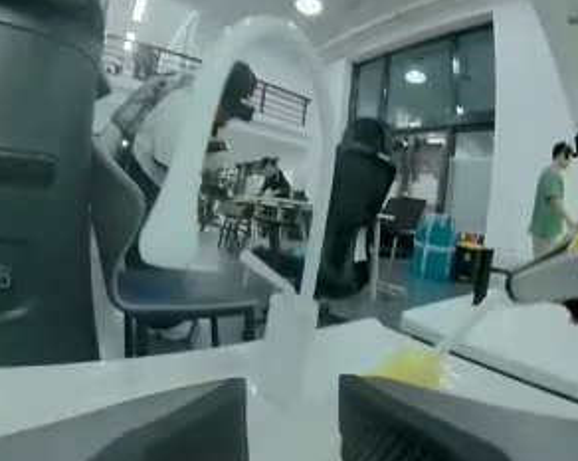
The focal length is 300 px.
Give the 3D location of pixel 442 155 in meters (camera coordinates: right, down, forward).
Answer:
(2.575, -1.277, 4.603)

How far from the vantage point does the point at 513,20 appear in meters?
3.23

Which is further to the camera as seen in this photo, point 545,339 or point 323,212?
point 545,339

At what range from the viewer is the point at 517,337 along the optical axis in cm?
53.9

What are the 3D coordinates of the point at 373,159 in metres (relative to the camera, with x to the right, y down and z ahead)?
(0.388, -0.331, 1.327)

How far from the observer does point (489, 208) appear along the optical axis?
11.952ft

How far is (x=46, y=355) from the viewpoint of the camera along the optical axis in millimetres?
393

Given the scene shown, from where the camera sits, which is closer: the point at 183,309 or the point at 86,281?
the point at 86,281

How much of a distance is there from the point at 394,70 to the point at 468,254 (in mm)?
4318

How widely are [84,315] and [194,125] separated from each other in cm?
50.3

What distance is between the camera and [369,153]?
129.2cm

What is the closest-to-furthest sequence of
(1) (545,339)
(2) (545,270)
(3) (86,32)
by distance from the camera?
(2) (545,270), (3) (86,32), (1) (545,339)

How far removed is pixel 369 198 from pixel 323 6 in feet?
18.15

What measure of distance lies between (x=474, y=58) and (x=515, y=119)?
172.7 cm

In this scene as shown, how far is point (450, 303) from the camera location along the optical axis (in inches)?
30.48

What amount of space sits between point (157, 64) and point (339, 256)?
17.384 feet

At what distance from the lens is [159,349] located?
1.34 m

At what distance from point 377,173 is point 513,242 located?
317.7 cm

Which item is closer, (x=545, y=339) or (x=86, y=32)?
(x=86, y=32)

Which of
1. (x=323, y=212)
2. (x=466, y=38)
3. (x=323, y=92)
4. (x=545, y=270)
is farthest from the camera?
(x=466, y=38)

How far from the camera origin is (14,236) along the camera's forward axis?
1.139ft

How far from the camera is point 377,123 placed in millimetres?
1290

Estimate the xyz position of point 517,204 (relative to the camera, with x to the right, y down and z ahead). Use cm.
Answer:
(297.2, -34.7, 330.3)
